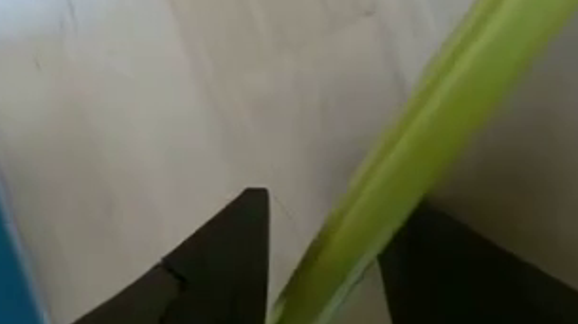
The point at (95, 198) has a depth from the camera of 6 inches.
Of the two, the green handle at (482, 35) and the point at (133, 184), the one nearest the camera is the green handle at (482, 35).
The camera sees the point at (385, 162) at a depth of 4 inches.
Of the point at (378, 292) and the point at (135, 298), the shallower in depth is the point at (135, 298).
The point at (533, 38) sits 3 inches from the camera.
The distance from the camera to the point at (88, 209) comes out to 6 inches.
